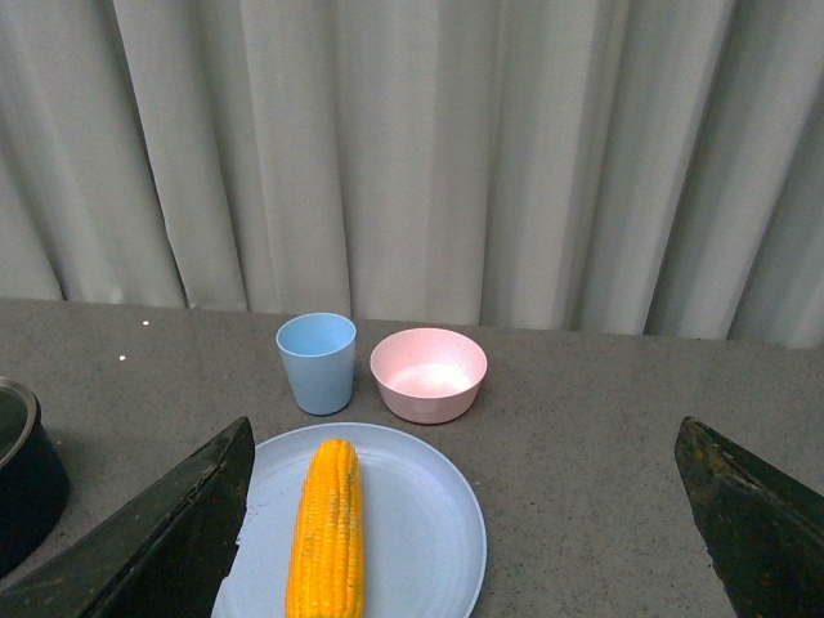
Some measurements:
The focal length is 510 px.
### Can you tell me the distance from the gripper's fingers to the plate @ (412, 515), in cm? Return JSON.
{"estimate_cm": 33.2}

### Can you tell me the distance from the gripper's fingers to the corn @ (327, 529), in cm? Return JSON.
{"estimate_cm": 27.0}

